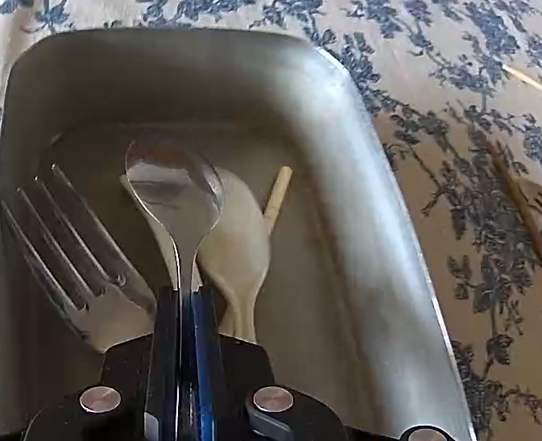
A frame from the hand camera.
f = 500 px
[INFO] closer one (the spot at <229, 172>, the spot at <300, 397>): The spot at <300, 397>.
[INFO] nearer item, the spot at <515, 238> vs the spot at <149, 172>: The spot at <149, 172>.
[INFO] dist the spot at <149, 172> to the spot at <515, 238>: 0.195 m.
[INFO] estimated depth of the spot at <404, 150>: 0.246 m.
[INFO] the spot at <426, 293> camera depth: 0.141 m.
